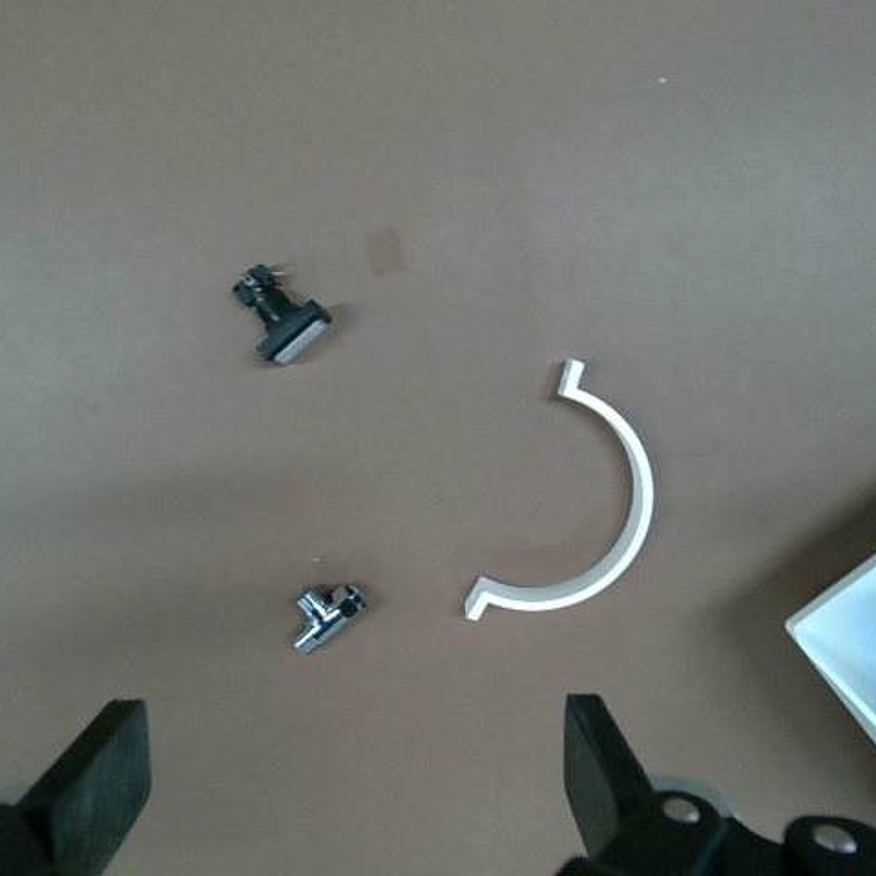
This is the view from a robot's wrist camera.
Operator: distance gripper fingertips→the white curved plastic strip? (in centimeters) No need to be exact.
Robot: 34 centimetres
